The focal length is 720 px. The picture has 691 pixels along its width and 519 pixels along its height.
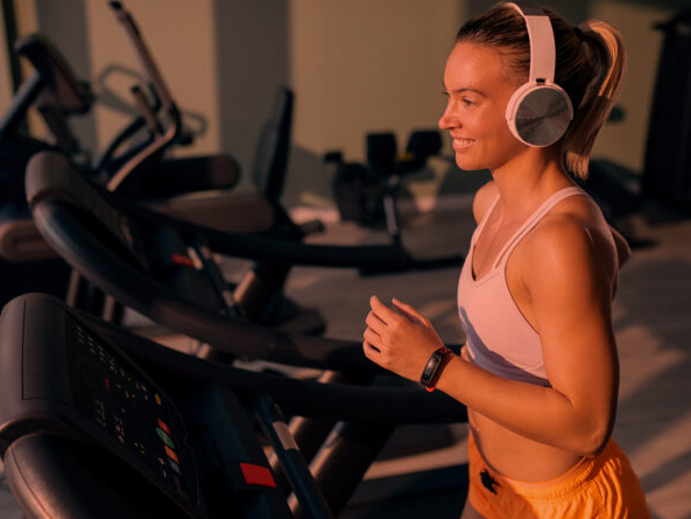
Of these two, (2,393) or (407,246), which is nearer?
(2,393)

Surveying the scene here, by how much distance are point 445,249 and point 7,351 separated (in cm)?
360

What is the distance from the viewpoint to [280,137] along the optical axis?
9.98 ft

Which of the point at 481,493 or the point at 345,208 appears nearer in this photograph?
the point at 481,493

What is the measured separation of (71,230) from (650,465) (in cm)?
183

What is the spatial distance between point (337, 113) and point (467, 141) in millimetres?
3961

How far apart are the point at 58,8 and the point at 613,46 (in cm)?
416

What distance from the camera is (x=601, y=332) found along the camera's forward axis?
76 centimetres

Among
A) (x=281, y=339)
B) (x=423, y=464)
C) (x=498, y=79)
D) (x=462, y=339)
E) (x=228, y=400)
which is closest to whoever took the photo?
(x=498, y=79)

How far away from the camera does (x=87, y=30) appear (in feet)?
14.2

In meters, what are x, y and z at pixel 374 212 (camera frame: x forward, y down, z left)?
(4.60, -0.30, -0.19)

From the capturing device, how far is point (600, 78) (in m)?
0.87

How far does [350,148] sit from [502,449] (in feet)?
12.9

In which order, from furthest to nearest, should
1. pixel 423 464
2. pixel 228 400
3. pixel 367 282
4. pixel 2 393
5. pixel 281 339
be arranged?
pixel 367 282
pixel 423 464
pixel 281 339
pixel 228 400
pixel 2 393

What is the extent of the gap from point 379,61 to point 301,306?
2.15 metres

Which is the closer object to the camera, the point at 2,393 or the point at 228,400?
the point at 2,393

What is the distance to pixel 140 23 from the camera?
434cm

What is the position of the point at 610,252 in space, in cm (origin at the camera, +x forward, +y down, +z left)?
(80, -1, -29)

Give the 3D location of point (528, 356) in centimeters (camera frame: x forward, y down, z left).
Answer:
(90, 12, -23)

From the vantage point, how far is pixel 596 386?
0.76m

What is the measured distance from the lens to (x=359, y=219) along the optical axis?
4.59 m

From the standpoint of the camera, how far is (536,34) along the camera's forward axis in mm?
805

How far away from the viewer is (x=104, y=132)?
455cm
